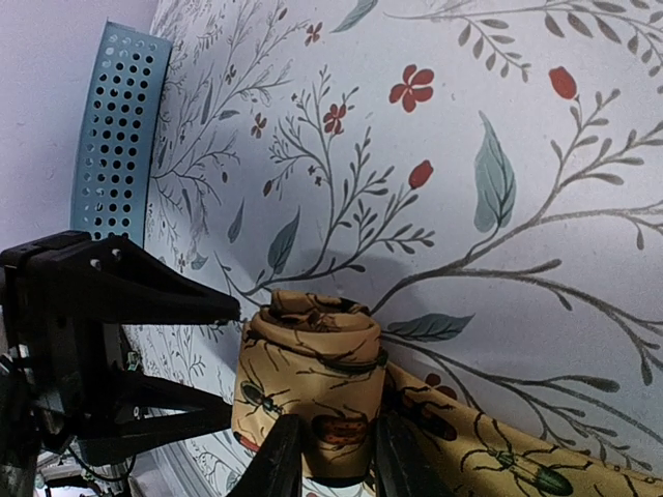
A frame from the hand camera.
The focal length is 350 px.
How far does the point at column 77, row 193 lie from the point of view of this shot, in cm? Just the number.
28.4
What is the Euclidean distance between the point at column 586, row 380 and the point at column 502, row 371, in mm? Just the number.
23
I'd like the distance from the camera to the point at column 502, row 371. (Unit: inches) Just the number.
3.2
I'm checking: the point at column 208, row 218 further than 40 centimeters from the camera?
No.
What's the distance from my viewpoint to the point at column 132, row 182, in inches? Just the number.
12.8
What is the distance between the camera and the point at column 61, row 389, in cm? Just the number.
11.0
